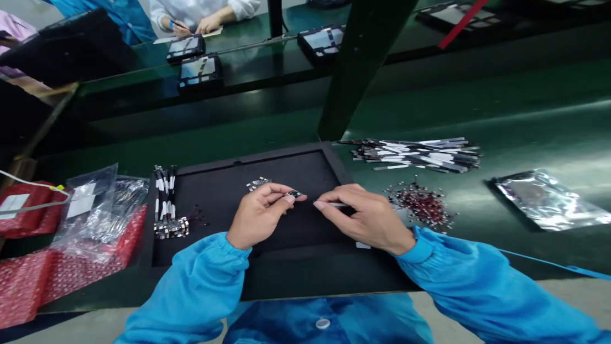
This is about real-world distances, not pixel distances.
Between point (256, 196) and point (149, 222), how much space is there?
0.252 m

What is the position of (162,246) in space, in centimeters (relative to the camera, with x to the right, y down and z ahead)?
(-26.6, 19.1, 27.3)

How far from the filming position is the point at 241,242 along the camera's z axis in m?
0.217

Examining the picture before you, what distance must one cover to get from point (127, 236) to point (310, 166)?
42.0cm

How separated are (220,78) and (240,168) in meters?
0.479

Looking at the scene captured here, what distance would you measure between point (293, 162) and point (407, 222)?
24.5 centimetres

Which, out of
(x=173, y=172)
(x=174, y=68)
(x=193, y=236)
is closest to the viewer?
(x=193, y=236)

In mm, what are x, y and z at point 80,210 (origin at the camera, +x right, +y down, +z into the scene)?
(-509, 120, 276)

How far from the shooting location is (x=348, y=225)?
247mm

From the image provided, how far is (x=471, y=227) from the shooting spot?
0.373 m

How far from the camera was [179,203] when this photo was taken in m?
0.319

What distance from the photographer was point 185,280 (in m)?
0.197

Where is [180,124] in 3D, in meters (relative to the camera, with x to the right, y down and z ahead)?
(-0.529, -0.274, 0.636)

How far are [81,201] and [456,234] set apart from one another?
0.766 meters

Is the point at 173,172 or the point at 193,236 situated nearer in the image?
the point at 193,236

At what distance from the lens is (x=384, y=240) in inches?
9.79

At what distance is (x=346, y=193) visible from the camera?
256 millimetres

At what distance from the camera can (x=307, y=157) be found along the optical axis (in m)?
0.398

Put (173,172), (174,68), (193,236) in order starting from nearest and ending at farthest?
(193,236), (173,172), (174,68)

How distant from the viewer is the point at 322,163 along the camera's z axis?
0.395 m

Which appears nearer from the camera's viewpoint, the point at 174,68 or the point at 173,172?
the point at 173,172

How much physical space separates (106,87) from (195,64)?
45.1 centimetres
